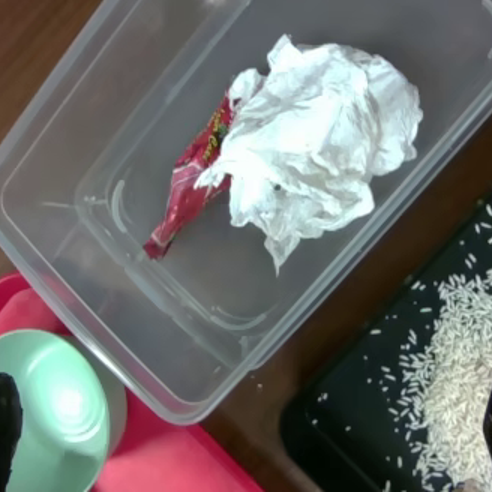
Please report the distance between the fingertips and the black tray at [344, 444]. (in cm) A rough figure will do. 25 cm away.
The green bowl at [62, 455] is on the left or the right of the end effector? It's left for the green bowl at [62, 455].
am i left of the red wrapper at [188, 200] No.
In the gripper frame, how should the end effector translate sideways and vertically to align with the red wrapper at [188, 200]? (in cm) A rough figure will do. You'd move 4 cm left and 5 cm down.
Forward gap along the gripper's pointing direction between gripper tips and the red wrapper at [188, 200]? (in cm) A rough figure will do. Looks like 23 cm.
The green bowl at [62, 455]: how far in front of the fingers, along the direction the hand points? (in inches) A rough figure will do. It's 7 in.
